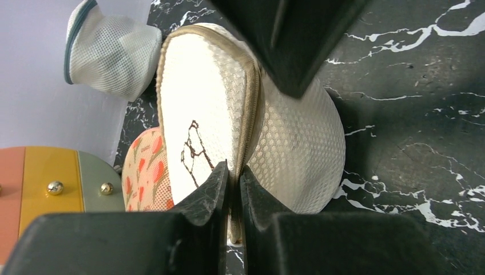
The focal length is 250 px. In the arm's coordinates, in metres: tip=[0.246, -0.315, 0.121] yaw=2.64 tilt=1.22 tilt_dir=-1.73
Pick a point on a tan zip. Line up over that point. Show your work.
Tan zip: at (227, 46)
Where the gripper would land: (319, 179)
Offset right in the image ≈ 0.012 m, after correcting for the viewing angle (in raw pixels, the point is left of the landing spot)
Offset up in the image ≈ 0.070 m
Image right, in the arm's axes = (cos(yaw), sin(yaw)) = (cos(2.64), sin(2.64)) = (-0.877, 0.481)
Image up, in the arm's axes = (-sin(yaw), cos(yaw)) = (-0.481, -0.877)
Move = offset right × image right + offset up × image up = 0.012 × (-0.877, 0.481) + 0.070 × (-0.481, -0.877) = (-0.044, -0.056) m
New position = tip + move = (0.246, -0.315) + (-0.044, -0.056) = (0.202, -0.371) m
Distance to move = √((-0.044)² + (-0.056)²) = 0.071 m
Lined up before the move (within 0.02 m)? 0.071 ≥ 0.02, so no
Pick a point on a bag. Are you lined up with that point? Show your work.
Bag: at (229, 120)
Where the gripper would land: (319, 179)
Offset right in the image ≈ 0.012 m, after correcting for the viewing angle (in raw pixels, the point is left of the landing spot)
Offset up in the image ≈ 0.026 m
Image right, in the arm's axes = (cos(yaw), sin(yaw)) = (cos(2.64), sin(2.64)) = (-0.877, 0.481)
Image up, in the arm's axes = (-sin(yaw), cos(yaw)) = (-0.481, -0.877)
Move = offset right × image right + offset up × image up = 0.012 × (-0.877, 0.481) + 0.026 × (-0.481, -0.877) = (-0.023, -0.017) m
New position = tip + move = (0.246, -0.315) + (-0.023, -0.017) = (0.223, -0.332) m
Distance to move = √((-0.023)² + (-0.017)²) = 0.029 m
Lined up (within 0.02 m)? 0.029 ≥ 0.02, so no
